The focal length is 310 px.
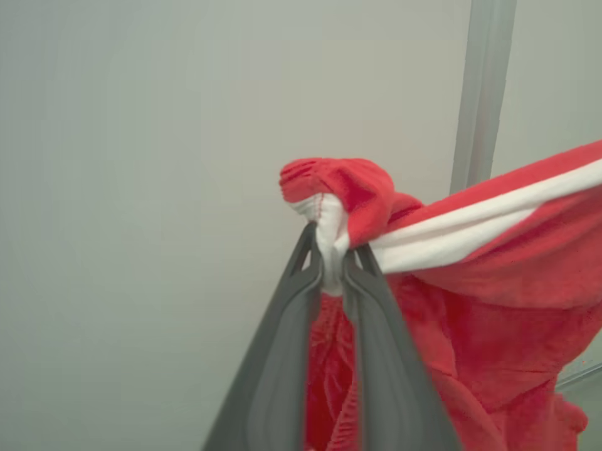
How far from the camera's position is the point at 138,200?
29.3 centimetres

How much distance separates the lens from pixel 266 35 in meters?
0.281

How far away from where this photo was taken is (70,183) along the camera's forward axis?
0.286m

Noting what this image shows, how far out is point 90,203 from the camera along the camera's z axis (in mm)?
289

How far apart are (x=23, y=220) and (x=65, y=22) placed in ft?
0.583

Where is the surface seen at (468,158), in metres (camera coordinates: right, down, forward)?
(0.217, -0.087, 0.376)

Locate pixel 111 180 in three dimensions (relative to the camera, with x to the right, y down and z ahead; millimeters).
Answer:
(-175, -42, 289)

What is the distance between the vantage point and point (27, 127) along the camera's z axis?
0.272m

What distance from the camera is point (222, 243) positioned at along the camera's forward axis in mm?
320

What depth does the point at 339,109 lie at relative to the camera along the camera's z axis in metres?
0.310

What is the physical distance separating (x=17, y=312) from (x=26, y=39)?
0.247 meters

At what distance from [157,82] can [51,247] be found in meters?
0.181

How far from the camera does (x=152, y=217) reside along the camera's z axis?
0.978 feet

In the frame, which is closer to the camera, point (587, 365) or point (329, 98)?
point (329, 98)

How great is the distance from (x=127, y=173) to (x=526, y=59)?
47.0cm

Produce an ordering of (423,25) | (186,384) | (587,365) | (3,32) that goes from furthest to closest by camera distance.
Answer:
(587,365) > (186,384) > (423,25) > (3,32)

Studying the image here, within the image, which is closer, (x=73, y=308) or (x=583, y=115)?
(x=73, y=308)

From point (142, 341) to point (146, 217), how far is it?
0.139 metres

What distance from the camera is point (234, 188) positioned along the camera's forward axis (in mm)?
307

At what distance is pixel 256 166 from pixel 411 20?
22.4 centimetres

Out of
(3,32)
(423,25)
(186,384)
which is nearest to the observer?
(3,32)

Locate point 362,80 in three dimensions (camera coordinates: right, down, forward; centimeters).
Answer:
(6.4, -15.1, 30.7)
